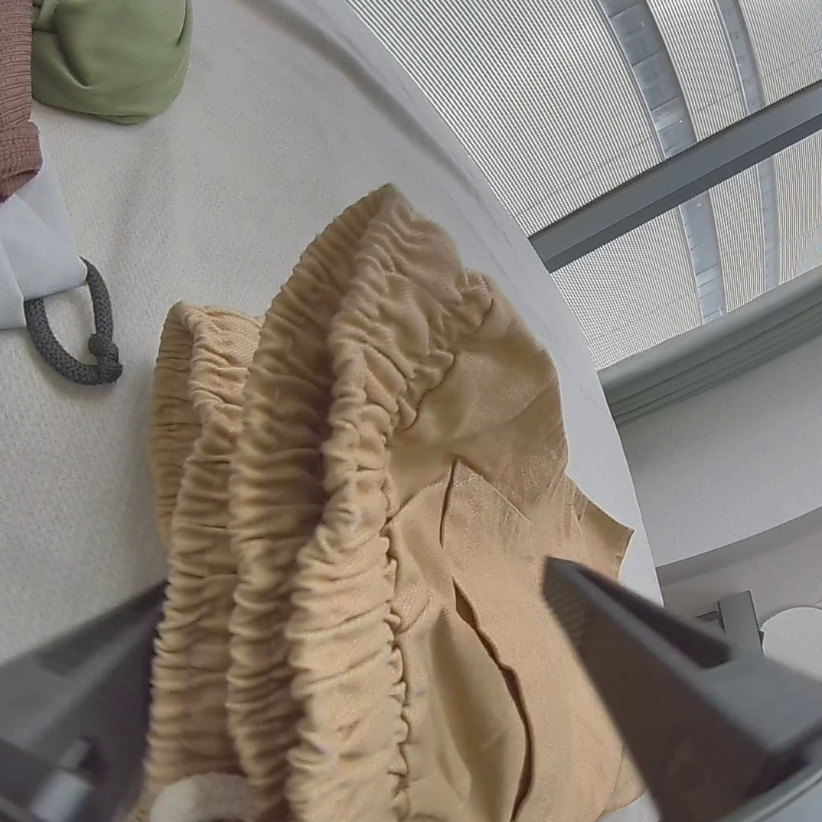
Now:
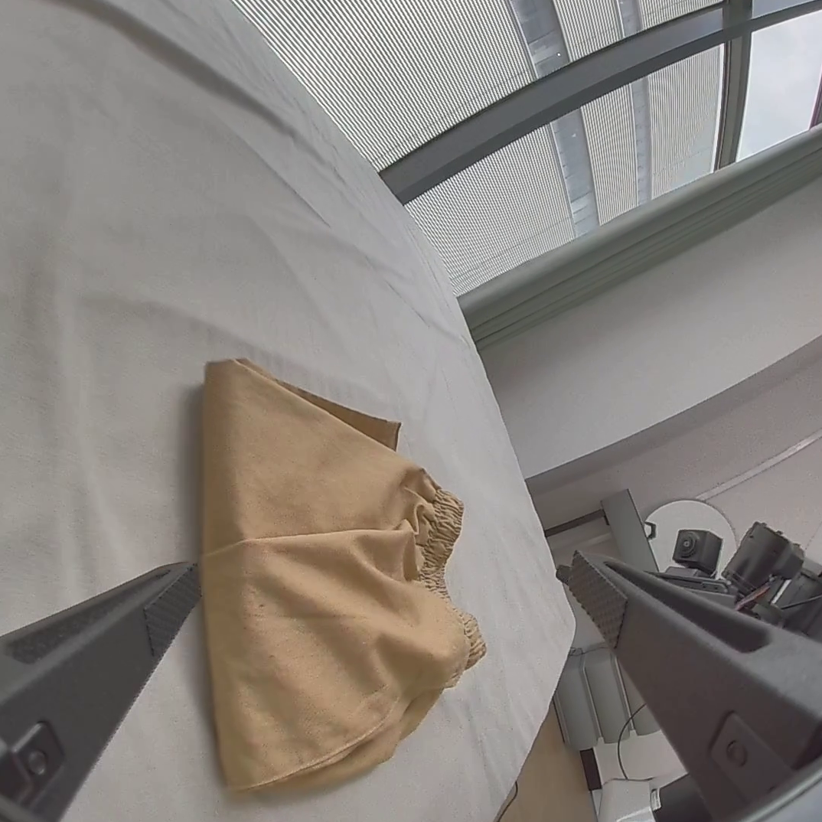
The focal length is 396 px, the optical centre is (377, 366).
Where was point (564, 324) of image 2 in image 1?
[694, 408]
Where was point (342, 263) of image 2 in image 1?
[527, 332]
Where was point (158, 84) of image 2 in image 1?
[381, 134]
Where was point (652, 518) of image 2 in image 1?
[766, 625]
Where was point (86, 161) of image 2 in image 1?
[352, 193]
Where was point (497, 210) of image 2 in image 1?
[634, 286]
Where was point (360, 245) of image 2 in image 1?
[533, 315]
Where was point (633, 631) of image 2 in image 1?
on the gripper
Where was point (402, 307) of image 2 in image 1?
[567, 381]
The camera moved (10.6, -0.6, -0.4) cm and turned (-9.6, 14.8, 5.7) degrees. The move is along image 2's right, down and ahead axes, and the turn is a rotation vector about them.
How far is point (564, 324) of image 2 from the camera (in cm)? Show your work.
In image 1: (694, 408)
Lens distortion: too large to triangulate
Estimated depth ≈ 206.2 cm
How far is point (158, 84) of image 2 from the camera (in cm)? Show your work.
In image 1: (381, 134)
Lens distortion: too large to triangulate
Estimated depth ≈ 30.5 cm
